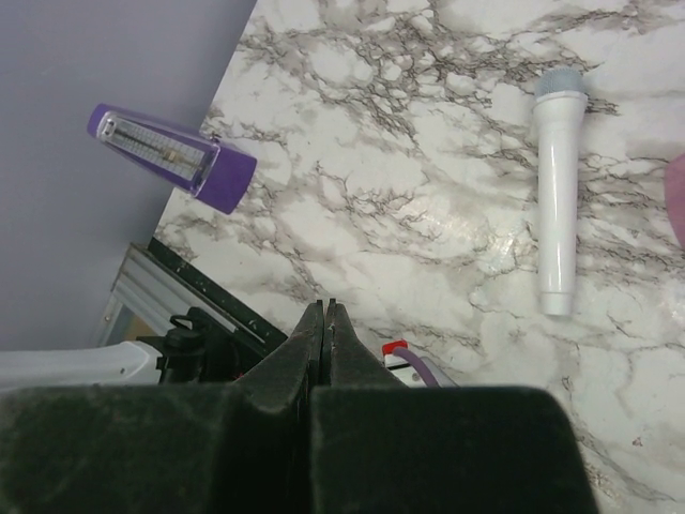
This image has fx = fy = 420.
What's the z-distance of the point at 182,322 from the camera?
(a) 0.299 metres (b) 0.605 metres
b
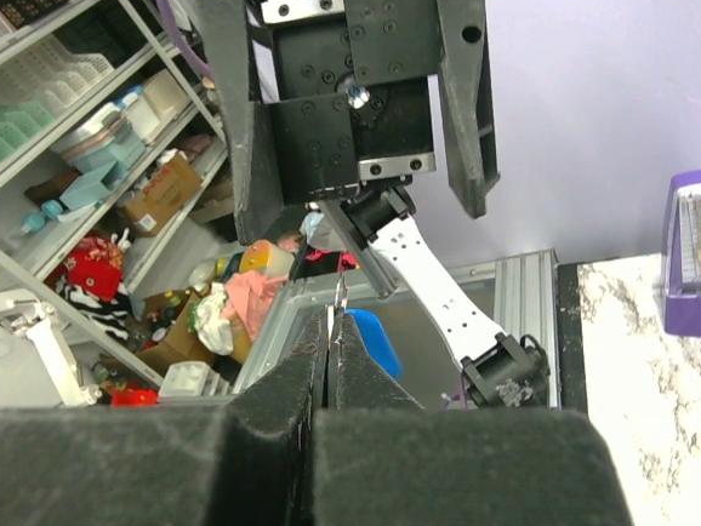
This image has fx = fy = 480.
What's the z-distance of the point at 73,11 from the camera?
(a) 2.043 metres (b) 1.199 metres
a
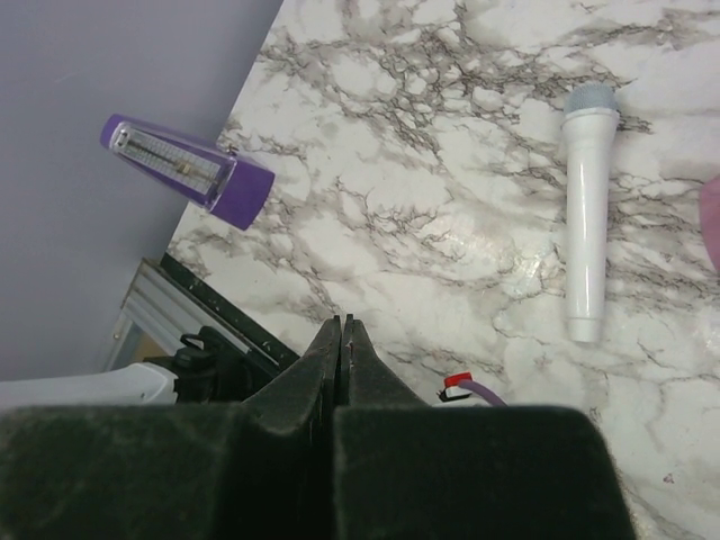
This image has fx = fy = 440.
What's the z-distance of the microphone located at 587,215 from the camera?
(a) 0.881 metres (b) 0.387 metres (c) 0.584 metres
b
